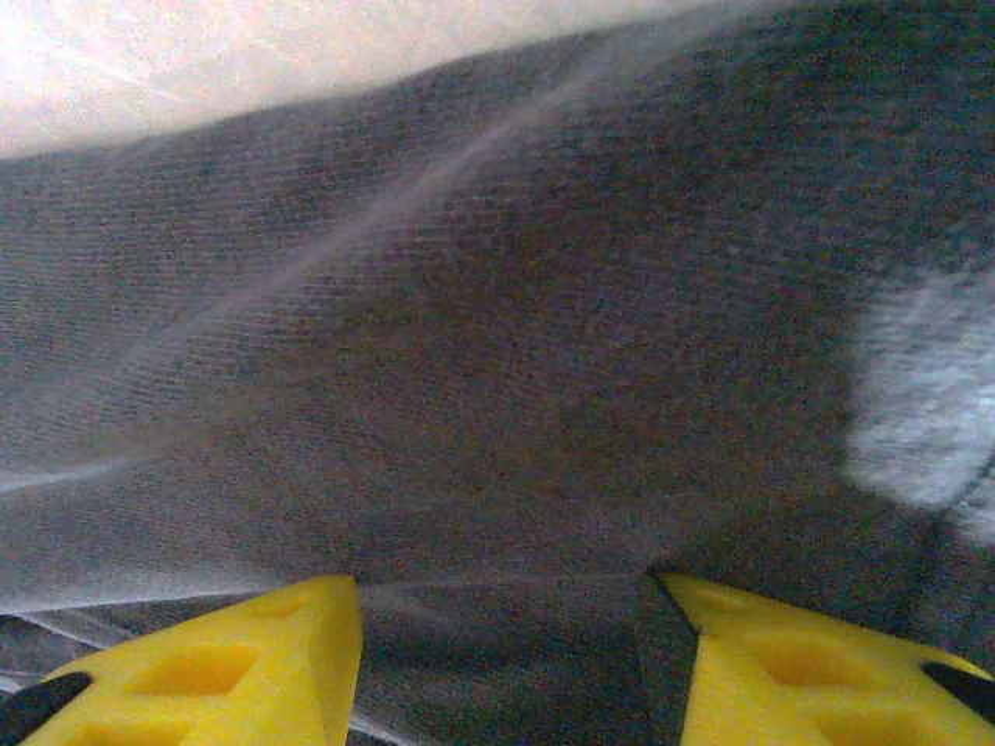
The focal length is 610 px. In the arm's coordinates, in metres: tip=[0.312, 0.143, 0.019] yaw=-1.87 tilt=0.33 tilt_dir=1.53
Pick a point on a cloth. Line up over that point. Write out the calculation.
Cloth: at (499, 333)
Going straight down, the gripper lands at: (506, 589)
Offset right in the picture ≈ 0.000 m
Offset up in the picture ≈ 0.046 m
Picture right, in the arm's axes = (cos(yaw), sin(yaw)) = (cos(-1.87), sin(-1.87)) = (-0.295, -0.956)
Picture up, in the arm's axes = (-sin(yaw), cos(yaw)) = (0.956, -0.295)
Move = offset right × picture right + offset up × picture up = 0.000 × (-0.295, -0.956) + 0.046 × (0.956, -0.295) = (0.044, -0.014) m
New position = tip + move = (0.312, 0.143) + (0.044, -0.014) = (0.356, 0.129) m
Length of the move = √(0.044² + (-0.014)²) = 0.046 m
Lined up already (within 0.02 m)? 0.046 ≥ 0.02, so no
